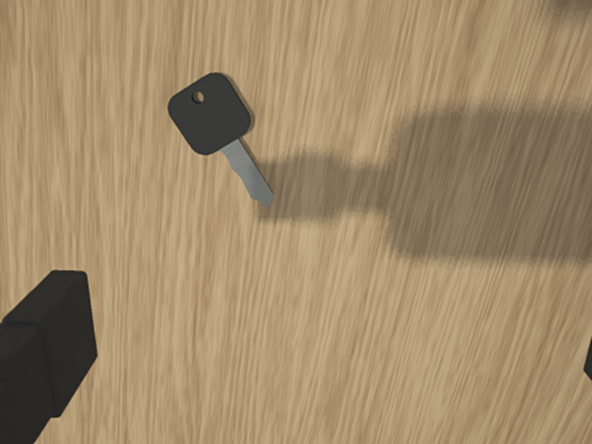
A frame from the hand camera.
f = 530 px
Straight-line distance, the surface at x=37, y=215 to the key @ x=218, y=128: 0.077m.
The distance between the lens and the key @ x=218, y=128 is 0.179m.
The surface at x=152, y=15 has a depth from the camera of 0.169m.
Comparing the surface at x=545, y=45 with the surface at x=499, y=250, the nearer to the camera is the surface at x=545, y=45.
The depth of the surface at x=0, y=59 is 0.174m.
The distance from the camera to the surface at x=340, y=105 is 0.180m.
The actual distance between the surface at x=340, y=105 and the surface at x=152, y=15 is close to 0.068m.
